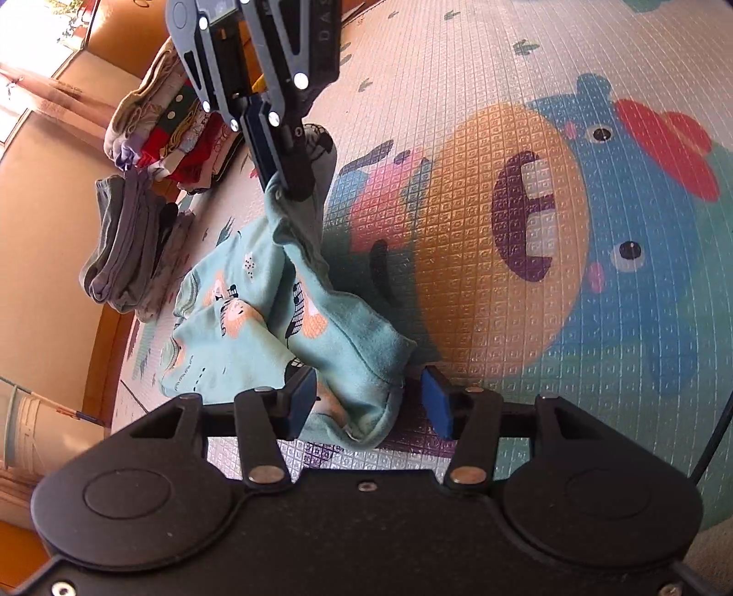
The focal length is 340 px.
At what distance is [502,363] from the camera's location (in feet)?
0.469

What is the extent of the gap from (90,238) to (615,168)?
184.7 centimetres

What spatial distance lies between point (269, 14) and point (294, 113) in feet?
0.162

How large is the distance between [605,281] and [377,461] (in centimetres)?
14.3

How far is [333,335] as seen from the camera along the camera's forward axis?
18.2 cm

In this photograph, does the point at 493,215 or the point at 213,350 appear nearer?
the point at 493,215

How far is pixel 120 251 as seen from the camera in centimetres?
52.3

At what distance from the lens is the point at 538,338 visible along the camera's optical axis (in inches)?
5.33

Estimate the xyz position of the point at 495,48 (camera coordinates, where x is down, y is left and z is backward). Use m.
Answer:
(-0.207, -0.107, -0.217)

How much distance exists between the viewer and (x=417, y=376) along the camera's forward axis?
170mm

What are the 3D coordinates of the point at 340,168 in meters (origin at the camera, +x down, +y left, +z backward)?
(-0.118, 0.026, -0.300)

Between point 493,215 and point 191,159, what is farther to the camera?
point 191,159

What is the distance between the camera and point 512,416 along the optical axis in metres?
0.089

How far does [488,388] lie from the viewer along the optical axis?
0.143m

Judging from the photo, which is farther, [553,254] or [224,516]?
[553,254]

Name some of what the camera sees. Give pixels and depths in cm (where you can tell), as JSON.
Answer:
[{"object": "play mat", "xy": [504, 229], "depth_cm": 16.6}, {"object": "black cable", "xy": [713, 442]}]

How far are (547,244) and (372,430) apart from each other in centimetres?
12.4

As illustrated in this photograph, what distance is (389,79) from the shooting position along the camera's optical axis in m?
0.308
